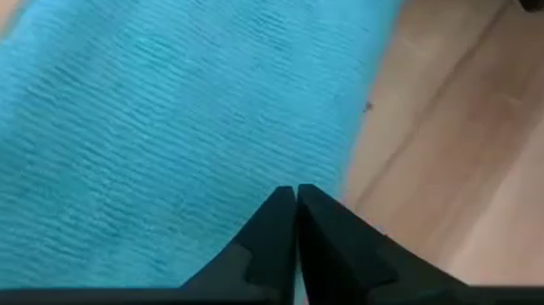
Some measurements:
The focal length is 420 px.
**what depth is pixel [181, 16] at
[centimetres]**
12.7 cm.

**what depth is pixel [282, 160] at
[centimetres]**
12.7 cm.

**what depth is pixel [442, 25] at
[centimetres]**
15.2 cm.

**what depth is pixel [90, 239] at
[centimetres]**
10.9 cm.

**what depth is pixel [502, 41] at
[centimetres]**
15.6 cm.

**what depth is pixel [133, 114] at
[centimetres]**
11.7 cm.

